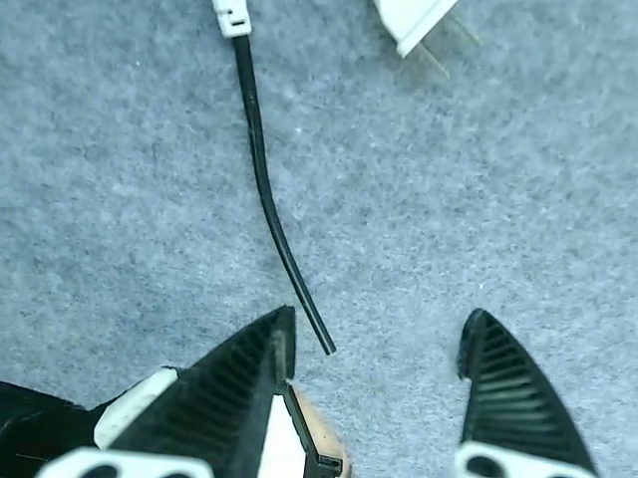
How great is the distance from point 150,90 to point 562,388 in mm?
222

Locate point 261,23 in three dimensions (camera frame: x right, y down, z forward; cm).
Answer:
(-2.2, -7.0, 14.7)

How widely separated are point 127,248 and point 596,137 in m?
0.186

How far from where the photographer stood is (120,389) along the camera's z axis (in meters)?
0.227

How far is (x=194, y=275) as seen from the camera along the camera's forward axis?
19.4 cm

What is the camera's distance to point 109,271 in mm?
196

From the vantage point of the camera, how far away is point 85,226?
0.609 ft

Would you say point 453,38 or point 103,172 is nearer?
point 453,38

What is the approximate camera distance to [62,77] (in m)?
0.158

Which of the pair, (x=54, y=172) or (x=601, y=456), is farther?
(x=601, y=456)

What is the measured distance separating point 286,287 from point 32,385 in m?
0.149

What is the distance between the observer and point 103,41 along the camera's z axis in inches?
5.96

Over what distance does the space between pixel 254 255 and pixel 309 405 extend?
9.3cm

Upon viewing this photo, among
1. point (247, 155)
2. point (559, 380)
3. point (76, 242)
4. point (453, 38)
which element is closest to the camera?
point (453, 38)

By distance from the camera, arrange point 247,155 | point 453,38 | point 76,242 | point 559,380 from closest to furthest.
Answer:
point 453,38 → point 247,155 → point 76,242 → point 559,380

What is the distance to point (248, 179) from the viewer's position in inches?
6.78

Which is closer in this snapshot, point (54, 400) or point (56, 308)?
point (56, 308)

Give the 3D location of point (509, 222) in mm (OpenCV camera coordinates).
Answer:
(70, -7, 176)

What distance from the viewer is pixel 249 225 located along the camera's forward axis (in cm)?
18.2

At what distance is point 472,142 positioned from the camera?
162 millimetres

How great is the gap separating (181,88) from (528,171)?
0.421 feet

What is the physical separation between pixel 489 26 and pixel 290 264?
0.359ft

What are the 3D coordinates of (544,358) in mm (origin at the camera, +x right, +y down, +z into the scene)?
(99, 55, 208)
